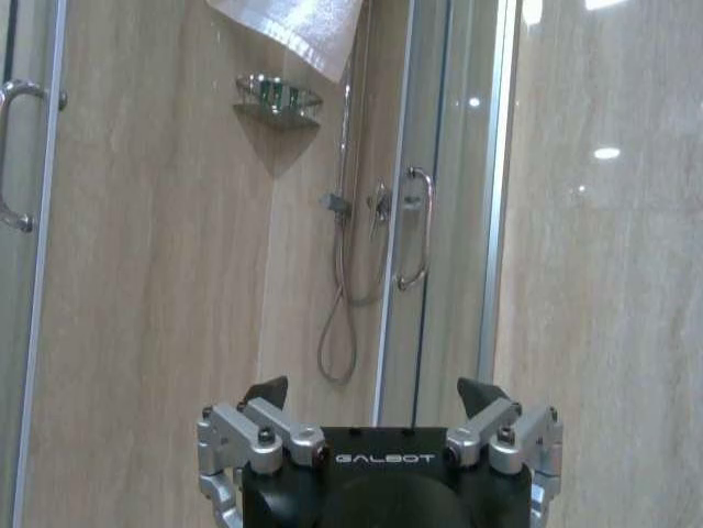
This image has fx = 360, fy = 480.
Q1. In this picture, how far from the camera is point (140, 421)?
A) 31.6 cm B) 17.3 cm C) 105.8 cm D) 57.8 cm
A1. C) 105.8 cm

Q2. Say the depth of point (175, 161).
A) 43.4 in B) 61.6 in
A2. A) 43.4 in

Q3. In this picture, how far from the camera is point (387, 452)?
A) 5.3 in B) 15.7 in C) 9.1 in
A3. A) 5.3 in

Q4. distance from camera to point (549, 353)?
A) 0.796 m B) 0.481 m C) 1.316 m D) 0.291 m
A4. A) 0.796 m

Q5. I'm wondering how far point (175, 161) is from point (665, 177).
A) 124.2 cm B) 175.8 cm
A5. A) 124.2 cm

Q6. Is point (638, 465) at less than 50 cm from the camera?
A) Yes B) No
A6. B) No

